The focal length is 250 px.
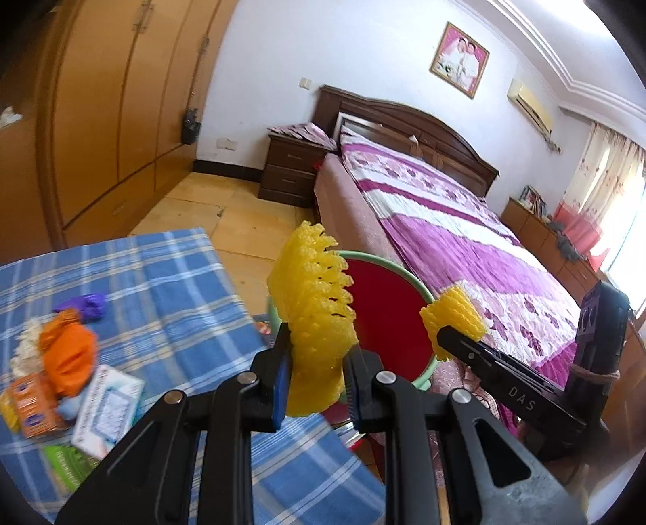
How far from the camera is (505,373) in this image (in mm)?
101

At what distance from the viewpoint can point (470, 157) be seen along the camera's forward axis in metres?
2.03

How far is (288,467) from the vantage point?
0.16m

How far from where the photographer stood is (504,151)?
2015 mm

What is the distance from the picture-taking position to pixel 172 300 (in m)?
0.26

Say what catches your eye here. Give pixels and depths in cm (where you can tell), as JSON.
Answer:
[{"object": "orange bag", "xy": [68, 355]}, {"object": "purple scrap", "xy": [87, 304]}, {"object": "blue plaid cloth", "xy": [173, 291], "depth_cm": 27.4}]

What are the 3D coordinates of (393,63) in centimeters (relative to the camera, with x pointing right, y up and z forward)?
(62.3, 171.9, 150.0)

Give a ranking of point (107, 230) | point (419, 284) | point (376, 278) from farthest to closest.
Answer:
point (107, 230)
point (376, 278)
point (419, 284)

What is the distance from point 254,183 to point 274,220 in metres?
0.64

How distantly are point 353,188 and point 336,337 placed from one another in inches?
47.31

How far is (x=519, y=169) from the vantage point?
2.15 metres

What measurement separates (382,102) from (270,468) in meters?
2.25

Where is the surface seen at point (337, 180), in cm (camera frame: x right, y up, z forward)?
(10.0, 48.0, 131.9)

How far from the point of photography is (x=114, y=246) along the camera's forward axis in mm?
286

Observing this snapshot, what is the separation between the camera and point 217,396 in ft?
0.21

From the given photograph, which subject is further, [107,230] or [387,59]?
[387,59]

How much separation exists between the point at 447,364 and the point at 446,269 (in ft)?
0.92

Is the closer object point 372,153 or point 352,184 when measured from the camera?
point 352,184
